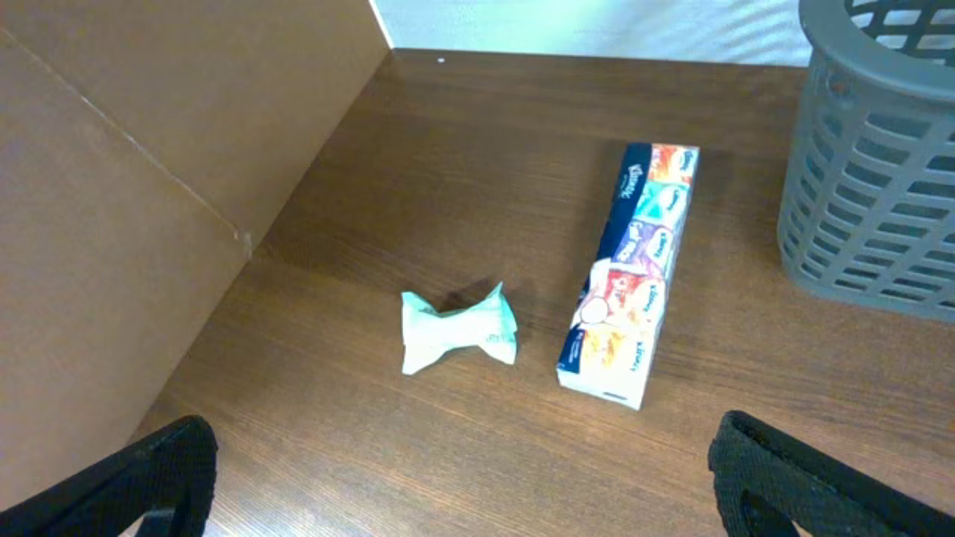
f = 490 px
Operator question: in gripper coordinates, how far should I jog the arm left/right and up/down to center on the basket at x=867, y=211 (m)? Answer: Shift 0.246 meters right and 0.027 meters down.
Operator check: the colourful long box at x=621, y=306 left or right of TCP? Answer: It's right for the colourful long box at x=621, y=306.
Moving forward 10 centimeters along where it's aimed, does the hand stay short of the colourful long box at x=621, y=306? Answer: Yes.
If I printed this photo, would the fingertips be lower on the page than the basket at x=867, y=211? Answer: Yes.
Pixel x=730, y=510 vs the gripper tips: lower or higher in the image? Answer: Pixel x=730, y=510 is lower in the image.
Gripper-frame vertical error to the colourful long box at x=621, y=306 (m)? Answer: Go 0.143 meters down.
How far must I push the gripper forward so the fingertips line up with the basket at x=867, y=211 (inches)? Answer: Roughly 8.6 inches.
